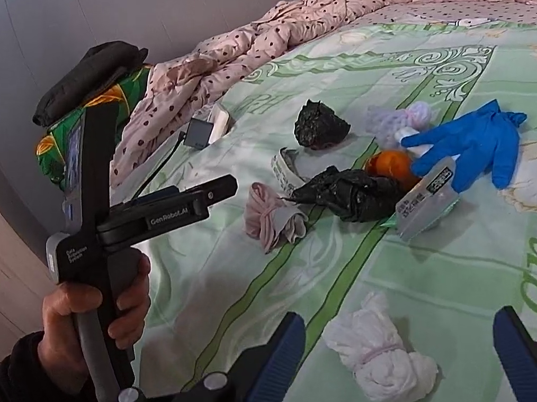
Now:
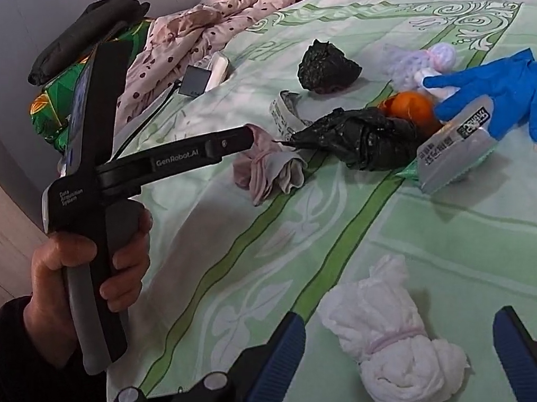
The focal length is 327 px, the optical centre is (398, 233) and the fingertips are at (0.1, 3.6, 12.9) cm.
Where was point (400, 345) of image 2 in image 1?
[383, 356]
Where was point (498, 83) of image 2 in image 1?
[465, 137]
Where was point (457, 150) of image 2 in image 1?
[427, 204]
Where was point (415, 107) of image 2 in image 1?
[395, 164]
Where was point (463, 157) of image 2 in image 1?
[432, 209]
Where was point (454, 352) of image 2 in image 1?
[425, 360]
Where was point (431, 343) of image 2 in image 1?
[407, 354]
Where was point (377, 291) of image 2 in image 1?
[366, 318]
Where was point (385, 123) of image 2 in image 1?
[370, 183]
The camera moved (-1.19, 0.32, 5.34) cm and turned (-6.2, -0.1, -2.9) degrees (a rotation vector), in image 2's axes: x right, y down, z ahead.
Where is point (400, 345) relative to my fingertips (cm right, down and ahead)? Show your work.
Same point in image 1: (383, 356)
Lens distortion: too large to triangulate
Estimated depth ≈ 13.3 cm
Right of the camera ≈ 0.1 cm
Down from the camera ≈ 4.8 cm
From the fingertips = (right, down, depth) − fingertips = (0.1, 4.8, 13.3) − (0.1, 3.6, 12.9) = (0.0, 1.2, 0.4) cm
Would closing now pinch that exact spot? maybe
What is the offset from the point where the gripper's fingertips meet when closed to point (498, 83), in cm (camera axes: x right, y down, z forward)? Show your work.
Same point in image 1: (465, 137)
Lens distortion: too large to triangulate
Estimated depth ≈ 26.4 cm
Right of the camera ≈ 9.1 cm
Down from the camera ≈ -13.6 cm
From the fingertips = (right, down, depth) − fingertips = (9.1, -13.6, 26.4) − (0.1, 3.6, 12.9) = (9.0, -17.2, 13.5) cm
Would closing now pinch that exact spot? no
